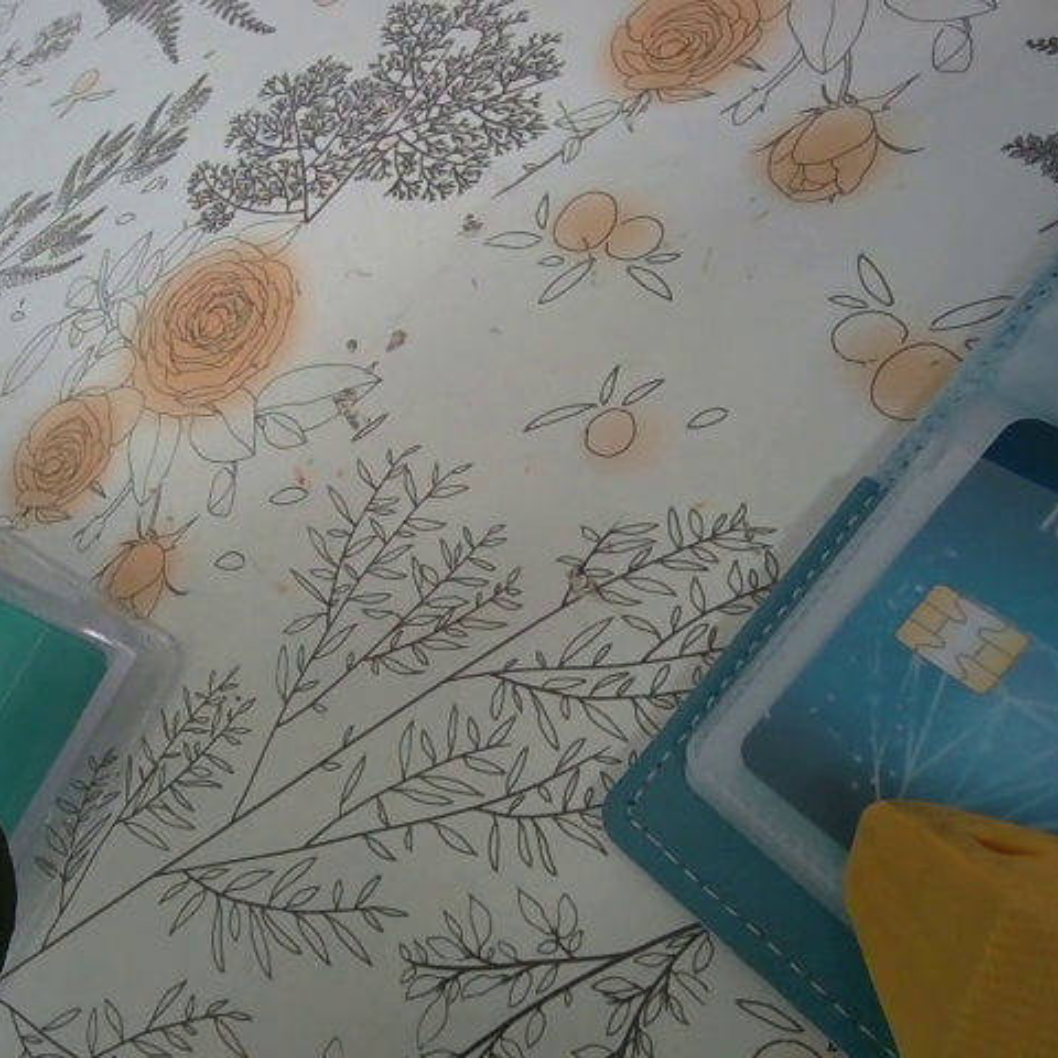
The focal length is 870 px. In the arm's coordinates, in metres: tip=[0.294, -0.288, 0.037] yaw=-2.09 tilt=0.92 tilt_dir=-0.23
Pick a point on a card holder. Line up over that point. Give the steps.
Card holder: at (911, 616)
Where the gripper would land: (507, 866)
Gap right in the picture ≈ 0.055 m
Gap up in the picture ≈ 0.026 m
Picture right, in the arm's axes = (cos(yaw), sin(yaw)) = (cos(-2.09), sin(-2.09)) = (-0.496, -0.868)
Picture up, in the arm's axes = (-sin(yaw), cos(yaw)) = (0.868, -0.496)
Move = gap right × picture right + gap up × picture up = 0.055 × (-0.496, -0.868) + 0.026 × (0.868, -0.496) = (-0.005, -0.061) m
New position = tip + move = (0.294, -0.288) + (-0.005, -0.061) = (0.289, -0.349) m
Distance to move = √((-0.005)² + (-0.061)²) = 0.061 m
Already lined up (within 0.02 m)? 0.061 ≥ 0.02, so no
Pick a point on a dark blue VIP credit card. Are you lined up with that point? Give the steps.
Dark blue VIP credit card: at (964, 688)
Where the gripper would land: (507, 866)
Gap right in the picture ≈ 0.059 m
Gap up in the picture ≈ 0.016 m
Picture right, in the arm's axes = (cos(yaw), sin(yaw)) = (cos(-2.09), sin(-2.09)) = (-0.496, -0.868)
Picture up, in the arm's axes = (-sin(yaw), cos(yaw)) = (0.868, -0.496)
Move = gap right × picture right + gap up × picture up = 0.059 × (-0.496, -0.868) + 0.016 × (0.868, -0.496) = (-0.015, -0.059) m
New position = tip + move = (0.294, -0.288) + (-0.015, -0.059) = (0.279, -0.347) m
Distance to move = √((-0.015)² + (-0.059)²) = 0.061 m
Lined up (within 0.02 m)? 0.061 ≥ 0.02, so no
